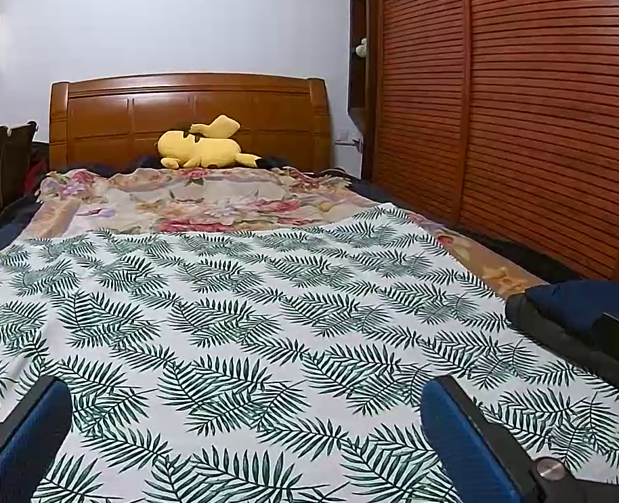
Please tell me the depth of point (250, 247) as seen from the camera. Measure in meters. 1.01 m, roughly.
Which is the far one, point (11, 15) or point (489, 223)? I'd go with point (11, 15).
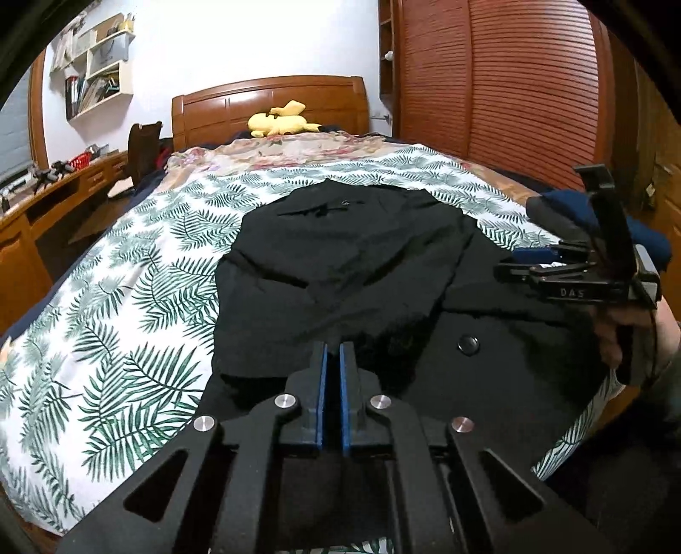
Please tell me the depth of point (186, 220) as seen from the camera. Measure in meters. 0.47 m, roughly.
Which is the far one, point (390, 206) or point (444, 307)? I'd go with point (390, 206).
